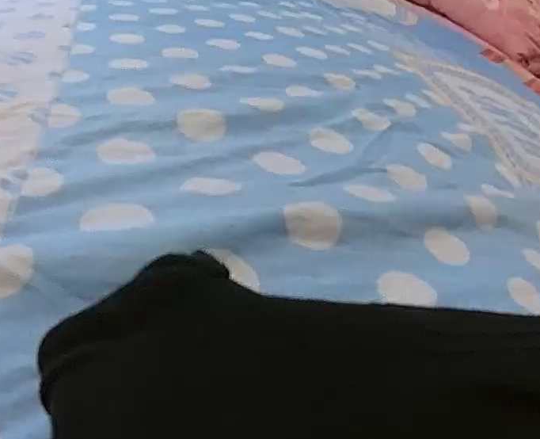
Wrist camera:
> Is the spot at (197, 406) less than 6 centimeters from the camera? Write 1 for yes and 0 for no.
0
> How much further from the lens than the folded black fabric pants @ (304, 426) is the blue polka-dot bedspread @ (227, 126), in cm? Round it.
19
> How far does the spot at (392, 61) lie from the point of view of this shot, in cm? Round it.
56
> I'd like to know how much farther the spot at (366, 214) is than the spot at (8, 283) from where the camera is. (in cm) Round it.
10
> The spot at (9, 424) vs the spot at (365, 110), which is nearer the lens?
spot at (9, 424)
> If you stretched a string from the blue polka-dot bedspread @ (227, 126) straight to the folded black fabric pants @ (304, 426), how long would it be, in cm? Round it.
22
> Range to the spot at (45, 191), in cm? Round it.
21
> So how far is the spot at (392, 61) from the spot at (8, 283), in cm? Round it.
52
